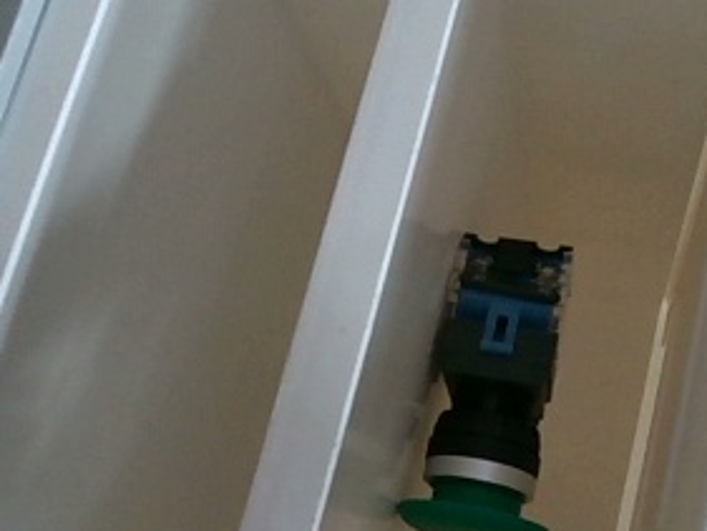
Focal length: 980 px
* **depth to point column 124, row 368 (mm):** 207
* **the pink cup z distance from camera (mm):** no pink cup in view
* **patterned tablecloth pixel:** no patterned tablecloth visible
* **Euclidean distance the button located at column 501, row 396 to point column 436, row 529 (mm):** 38
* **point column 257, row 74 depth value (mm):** 246
